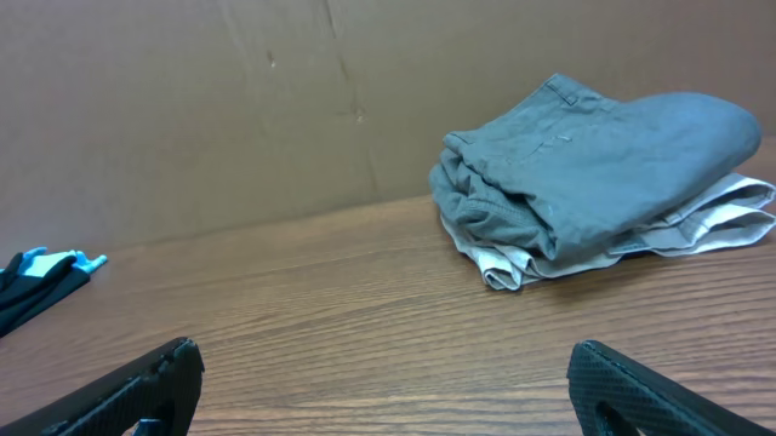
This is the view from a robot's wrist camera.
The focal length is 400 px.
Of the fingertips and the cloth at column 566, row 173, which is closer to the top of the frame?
the cloth at column 566, row 173
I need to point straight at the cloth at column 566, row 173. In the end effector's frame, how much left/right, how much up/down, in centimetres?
17.7 cm to the right, 5.1 cm down
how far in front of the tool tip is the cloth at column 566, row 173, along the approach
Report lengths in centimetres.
29.8 cm
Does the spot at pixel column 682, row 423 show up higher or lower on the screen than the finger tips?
lower
